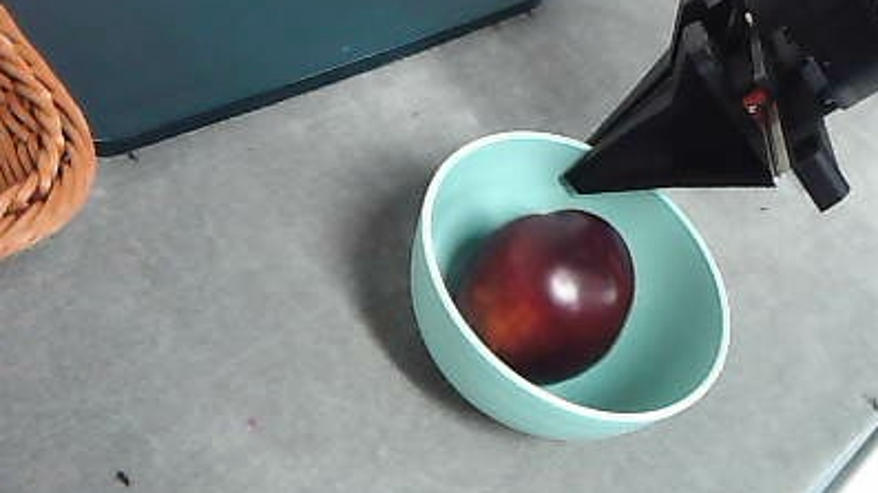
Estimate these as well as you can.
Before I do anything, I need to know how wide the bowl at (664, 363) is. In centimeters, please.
11.6 centimeters.
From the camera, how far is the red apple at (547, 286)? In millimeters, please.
343 millimeters.
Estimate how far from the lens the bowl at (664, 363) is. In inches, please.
14.5 inches.
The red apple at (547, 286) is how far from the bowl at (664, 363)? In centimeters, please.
5.7 centimeters.
